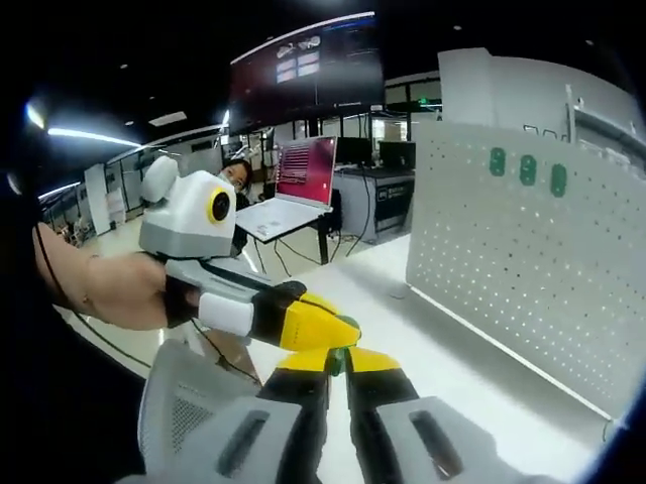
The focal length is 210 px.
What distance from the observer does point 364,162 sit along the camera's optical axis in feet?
9.316

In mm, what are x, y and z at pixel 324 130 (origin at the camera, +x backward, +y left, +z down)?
(-5110, 303, -3147)

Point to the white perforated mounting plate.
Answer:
(524, 252)

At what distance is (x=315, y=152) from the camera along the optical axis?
673 mm

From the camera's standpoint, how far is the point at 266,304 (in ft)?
0.363

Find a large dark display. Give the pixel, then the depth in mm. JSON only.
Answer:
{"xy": [303, 70], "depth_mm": 476}

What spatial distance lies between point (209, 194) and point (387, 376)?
154 mm

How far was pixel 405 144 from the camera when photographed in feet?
9.984

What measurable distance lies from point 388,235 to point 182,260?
259.5 cm

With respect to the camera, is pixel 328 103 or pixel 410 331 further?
pixel 328 103

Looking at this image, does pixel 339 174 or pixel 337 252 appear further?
pixel 339 174

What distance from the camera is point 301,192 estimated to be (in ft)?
2.475

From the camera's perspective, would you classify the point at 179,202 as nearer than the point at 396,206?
Yes

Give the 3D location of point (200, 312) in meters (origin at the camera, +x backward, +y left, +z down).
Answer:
(-0.100, 0.078, 0.037)

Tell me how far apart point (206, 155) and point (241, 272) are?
19.543 ft

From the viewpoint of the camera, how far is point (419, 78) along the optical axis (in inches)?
103.24

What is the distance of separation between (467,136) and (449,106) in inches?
106.91

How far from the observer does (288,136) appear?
4.257m

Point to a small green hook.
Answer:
[338,360]

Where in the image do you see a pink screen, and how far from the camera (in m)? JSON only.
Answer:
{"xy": [303, 172], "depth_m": 0.731}

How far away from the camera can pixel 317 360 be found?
0.282 ft
